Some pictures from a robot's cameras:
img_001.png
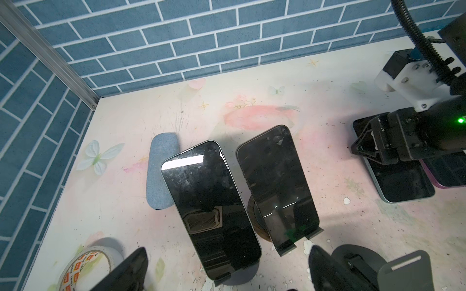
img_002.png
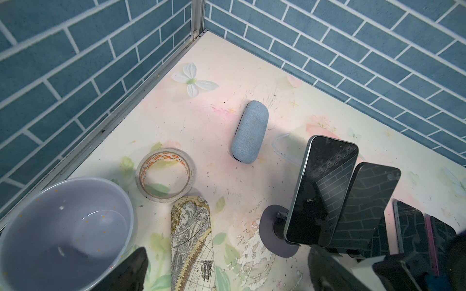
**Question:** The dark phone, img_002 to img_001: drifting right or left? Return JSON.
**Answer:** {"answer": "left"}

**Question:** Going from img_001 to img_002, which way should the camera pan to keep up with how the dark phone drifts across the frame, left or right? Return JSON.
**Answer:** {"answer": "right"}

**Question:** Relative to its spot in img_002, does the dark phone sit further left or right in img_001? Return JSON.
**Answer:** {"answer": "left"}

